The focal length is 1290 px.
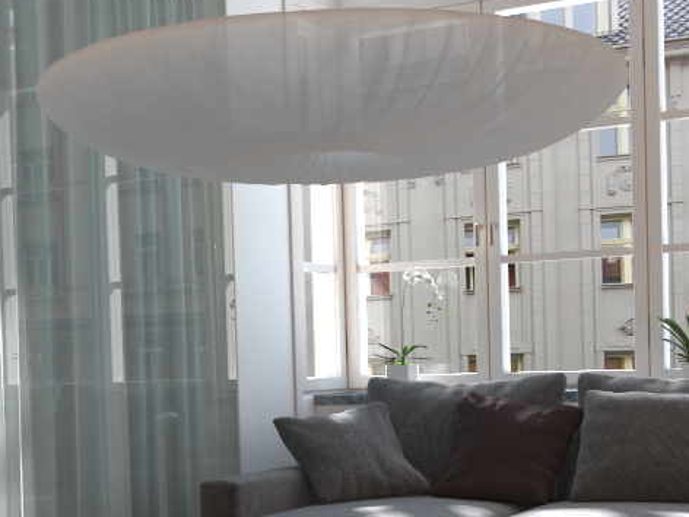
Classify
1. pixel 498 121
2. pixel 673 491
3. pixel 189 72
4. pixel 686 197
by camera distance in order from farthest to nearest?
pixel 686 197
pixel 673 491
pixel 498 121
pixel 189 72

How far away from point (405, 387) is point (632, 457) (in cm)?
104

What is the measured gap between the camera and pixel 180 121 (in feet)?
9.54

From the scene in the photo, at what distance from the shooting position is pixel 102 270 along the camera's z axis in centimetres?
433

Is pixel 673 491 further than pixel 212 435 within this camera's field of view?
No

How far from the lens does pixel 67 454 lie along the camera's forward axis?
4.09m

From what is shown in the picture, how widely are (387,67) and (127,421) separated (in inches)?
82.7

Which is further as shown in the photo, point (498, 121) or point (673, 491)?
point (673, 491)

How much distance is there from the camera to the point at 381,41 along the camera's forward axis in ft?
8.68

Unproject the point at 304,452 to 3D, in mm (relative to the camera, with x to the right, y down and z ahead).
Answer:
(-148, 712, 4714)

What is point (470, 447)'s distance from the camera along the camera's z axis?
4693 mm

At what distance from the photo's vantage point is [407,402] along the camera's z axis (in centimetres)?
503

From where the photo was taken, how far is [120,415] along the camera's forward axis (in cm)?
435

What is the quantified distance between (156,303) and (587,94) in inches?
80.8

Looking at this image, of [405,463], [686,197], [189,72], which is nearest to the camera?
[189,72]

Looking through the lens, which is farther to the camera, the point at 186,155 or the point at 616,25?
the point at 616,25

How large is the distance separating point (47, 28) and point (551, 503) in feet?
7.71

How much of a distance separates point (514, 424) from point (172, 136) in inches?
84.5

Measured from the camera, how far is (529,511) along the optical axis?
4256 millimetres

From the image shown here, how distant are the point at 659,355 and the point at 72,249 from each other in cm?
244

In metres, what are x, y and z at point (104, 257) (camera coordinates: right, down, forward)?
(-0.80, 0.00, 4.34)

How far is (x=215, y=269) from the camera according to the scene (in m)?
4.95

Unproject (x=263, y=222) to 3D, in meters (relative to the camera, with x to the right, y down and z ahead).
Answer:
(-0.33, -0.14, 5.30)
